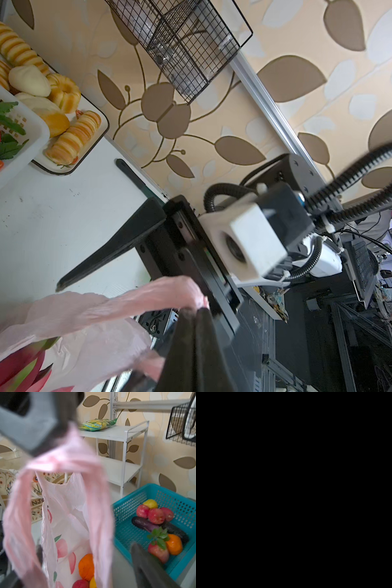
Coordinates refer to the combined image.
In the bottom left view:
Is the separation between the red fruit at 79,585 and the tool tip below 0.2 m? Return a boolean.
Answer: false
